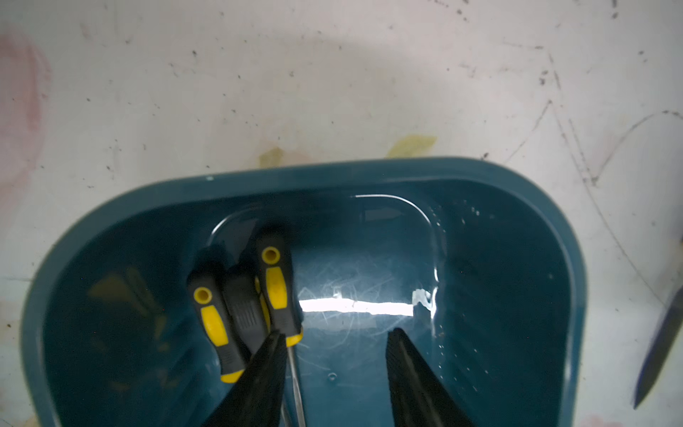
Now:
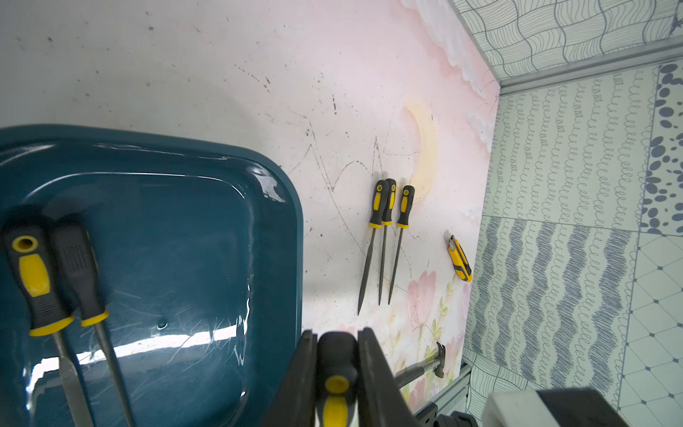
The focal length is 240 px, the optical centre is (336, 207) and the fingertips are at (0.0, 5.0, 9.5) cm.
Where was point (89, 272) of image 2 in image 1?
[259, 327]
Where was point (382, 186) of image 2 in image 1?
out of view
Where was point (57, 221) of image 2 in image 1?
[233, 263]
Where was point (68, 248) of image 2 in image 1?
[238, 305]
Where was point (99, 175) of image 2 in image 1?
[258, 210]
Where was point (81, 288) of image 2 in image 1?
[253, 344]
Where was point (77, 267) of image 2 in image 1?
[248, 323]
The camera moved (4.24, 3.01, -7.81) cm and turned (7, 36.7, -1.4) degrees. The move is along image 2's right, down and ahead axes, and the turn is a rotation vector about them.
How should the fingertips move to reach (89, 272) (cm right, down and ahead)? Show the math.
Match in image 1: (259, 327)
Lens distortion: small
With the camera's turn undone = (259, 327) rotated by (-7, -36.7, 1.4) degrees = (-38, 464)
Parallax in y = 464 - 272 = 192 px
Pixels from centre = 464 - 207 = 257 px
Depth = (focal length × move down - pixels from centre × move ahead) / parallax = (240 × 3.01 - 257 × (-7.81)) / 192 = (722.4 - (-2007.17)) / 192 = 2729.57 / 192 = 14.2 cm
Right of the camera ≈ -14.7 cm
Down from the camera ≈ 3.6 cm
Offset = (right, down, depth) - fingertips = (-14.7, 3.6, 14.2) - (0.0, 5.0, 9.5) = (-14.7, -1.4, 4.7) cm
Between the fingers? no
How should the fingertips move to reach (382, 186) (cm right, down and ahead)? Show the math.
Match in image 1: out of view, so can't triangulate
Depth by eye ≈ 32.1 cm
Right of the camera ≈ 6.1 cm
Down from the camera ≈ -2.6 cm
Offset = (right, down, depth) - fingertips = (6.1, -2.6, 32.1) - (0.0, 5.0, 9.5) = (6.1, -7.6, 22.6) cm
Between the fingers? no
